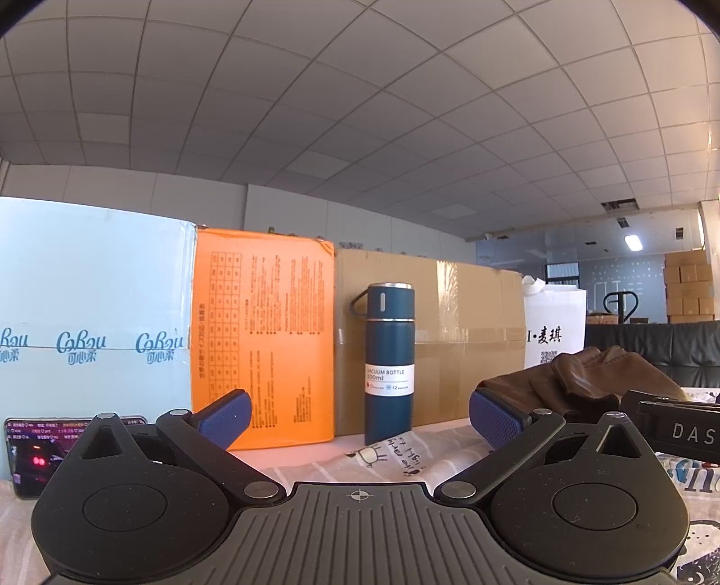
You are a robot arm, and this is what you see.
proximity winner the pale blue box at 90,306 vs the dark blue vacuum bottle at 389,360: the pale blue box
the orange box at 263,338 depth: 15.8 in
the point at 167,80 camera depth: 67.1 in
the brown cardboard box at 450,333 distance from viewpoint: 21.1 in
